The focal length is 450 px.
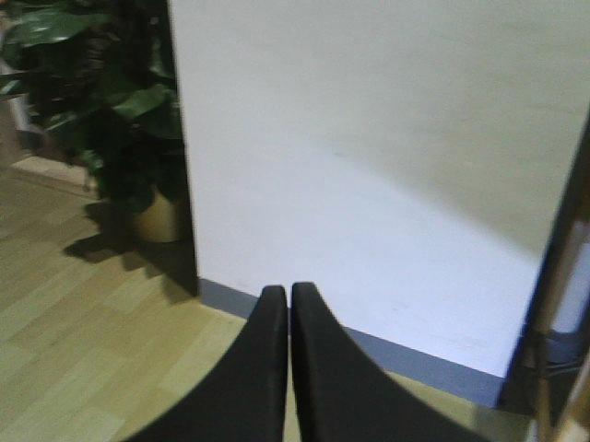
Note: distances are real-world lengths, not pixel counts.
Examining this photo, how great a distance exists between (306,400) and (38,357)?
4.899ft

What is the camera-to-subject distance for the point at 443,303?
111.1 cm

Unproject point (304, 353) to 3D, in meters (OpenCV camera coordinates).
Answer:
(0.004, 0.029, 0.089)

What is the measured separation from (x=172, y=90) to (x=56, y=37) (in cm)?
33.0

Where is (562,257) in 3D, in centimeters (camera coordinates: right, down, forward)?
(69.0, 13.7, 114.2)

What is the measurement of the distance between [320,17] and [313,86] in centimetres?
14.3

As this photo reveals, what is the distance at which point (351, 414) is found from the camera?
6.4 centimetres

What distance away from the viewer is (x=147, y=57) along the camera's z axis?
1431 mm

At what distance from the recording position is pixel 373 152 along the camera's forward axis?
40.22 inches

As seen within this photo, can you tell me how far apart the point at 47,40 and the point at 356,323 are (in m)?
1.102

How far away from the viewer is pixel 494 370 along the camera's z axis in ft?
3.751

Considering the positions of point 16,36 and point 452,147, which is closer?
point 452,147

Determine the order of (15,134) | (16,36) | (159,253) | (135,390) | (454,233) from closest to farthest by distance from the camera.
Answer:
1. (454,233)
2. (135,390)
3. (16,36)
4. (159,253)
5. (15,134)

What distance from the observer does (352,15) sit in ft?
3.004

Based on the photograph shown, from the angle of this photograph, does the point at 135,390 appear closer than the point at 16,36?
Yes

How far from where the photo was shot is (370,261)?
1148 millimetres

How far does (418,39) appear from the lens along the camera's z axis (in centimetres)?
88.3

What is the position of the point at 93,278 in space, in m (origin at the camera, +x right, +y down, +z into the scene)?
(-0.684, 0.276, 1.653)

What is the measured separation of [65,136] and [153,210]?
42.9 cm

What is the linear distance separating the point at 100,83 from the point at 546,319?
1.397m

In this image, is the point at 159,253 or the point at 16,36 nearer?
the point at 16,36

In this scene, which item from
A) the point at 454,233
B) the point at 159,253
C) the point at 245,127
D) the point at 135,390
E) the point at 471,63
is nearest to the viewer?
the point at 471,63

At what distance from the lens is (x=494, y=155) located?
91.5cm
